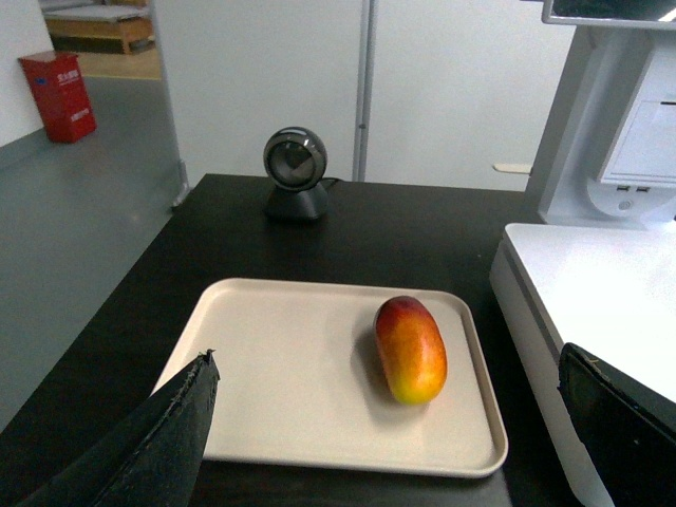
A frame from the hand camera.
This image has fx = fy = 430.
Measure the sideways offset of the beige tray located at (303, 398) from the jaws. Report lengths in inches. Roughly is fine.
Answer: Left: 2 inches.
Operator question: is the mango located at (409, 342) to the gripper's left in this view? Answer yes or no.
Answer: No.
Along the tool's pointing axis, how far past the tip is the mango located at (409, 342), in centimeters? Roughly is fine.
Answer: Approximately 21 centimeters.
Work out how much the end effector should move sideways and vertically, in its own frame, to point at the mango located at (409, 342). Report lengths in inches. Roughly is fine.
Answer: Right: 2 inches, down: 7 inches.
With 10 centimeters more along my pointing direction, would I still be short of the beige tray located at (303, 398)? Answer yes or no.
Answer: Yes.
